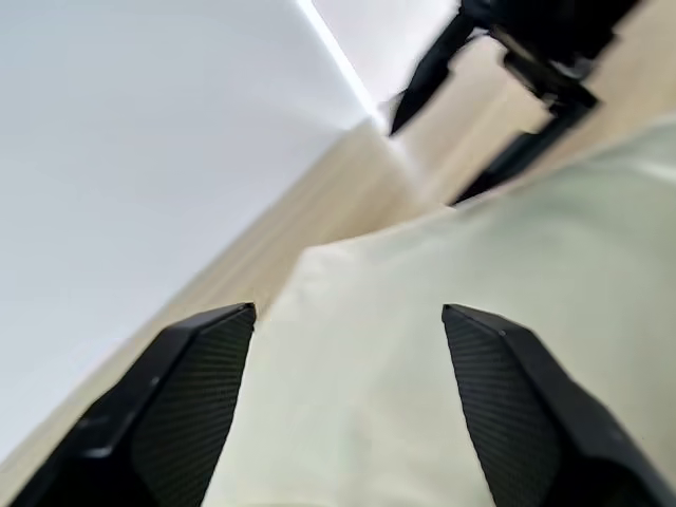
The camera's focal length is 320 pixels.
Seen from the camera, of the point at (219, 141) and the point at (88, 307) the further one is the point at (219, 141).
Taking depth into account, the point at (218, 184) and the point at (67, 221) are 10.4 inches apart.
From the camera's viewpoint, the closer of the point at (67, 221) and the point at (238, 158) is the point at (67, 221).
Measured in 3D, the distance from the point at (238, 158) to the point at (99, 250) is 12.5 inches.
From the viewpoint of this photo, the point at (141, 208) is 23.8 inches away.
The point at (218, 184) sits 26.7 inches from the camera.
From the lens, the point at (99, 250) is about 22.6 inches away.
